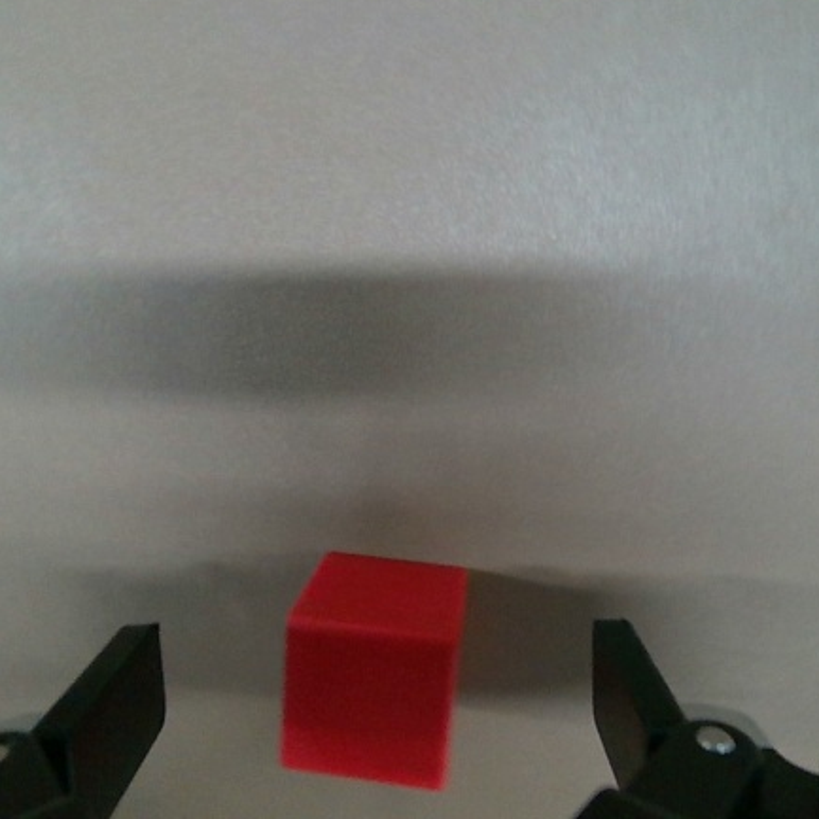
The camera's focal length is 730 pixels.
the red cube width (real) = 1.3 inches
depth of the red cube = 5.6 inches
